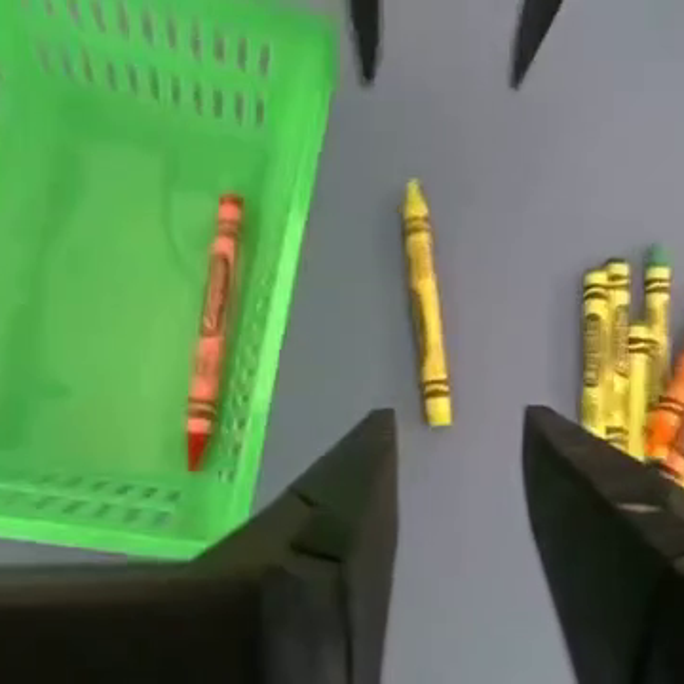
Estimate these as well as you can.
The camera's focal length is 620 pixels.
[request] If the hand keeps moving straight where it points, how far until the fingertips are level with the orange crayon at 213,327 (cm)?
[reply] 9.1
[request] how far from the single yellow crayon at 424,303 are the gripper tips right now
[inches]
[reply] 4.6
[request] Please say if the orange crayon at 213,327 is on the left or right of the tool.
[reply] left
